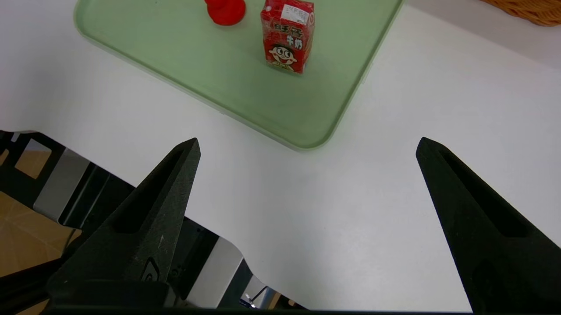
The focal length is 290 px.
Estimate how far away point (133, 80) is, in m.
0.377
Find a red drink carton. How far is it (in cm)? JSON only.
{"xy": [287, 14], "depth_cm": 26.7}
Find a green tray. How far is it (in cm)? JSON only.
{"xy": [162, 33], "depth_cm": 37.4}
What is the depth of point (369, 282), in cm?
34.1
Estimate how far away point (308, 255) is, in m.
0.348
